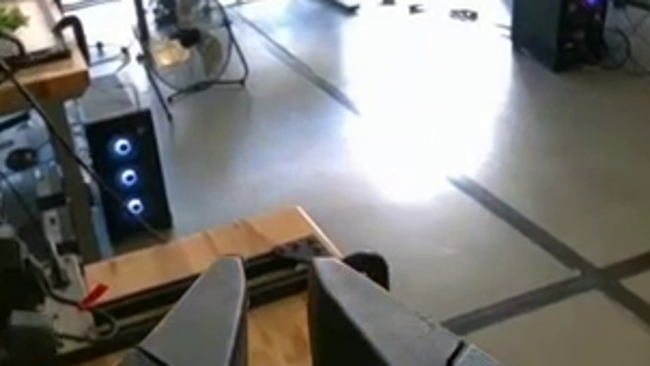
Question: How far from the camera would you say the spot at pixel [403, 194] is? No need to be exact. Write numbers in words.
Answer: two hundred seventy centimetres

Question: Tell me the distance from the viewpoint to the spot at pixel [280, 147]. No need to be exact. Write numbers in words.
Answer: three hundred twelve centimetres

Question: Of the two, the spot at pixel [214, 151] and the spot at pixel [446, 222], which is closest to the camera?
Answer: the spot at pixel [446, 222]

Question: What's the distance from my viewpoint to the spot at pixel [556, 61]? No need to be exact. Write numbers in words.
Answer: three hundred fifty-seven centimetres

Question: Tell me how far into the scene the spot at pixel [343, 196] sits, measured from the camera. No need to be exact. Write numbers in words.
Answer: two hundred seventy-one centimetres

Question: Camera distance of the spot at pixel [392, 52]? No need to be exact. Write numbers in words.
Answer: four hundred five centimetres

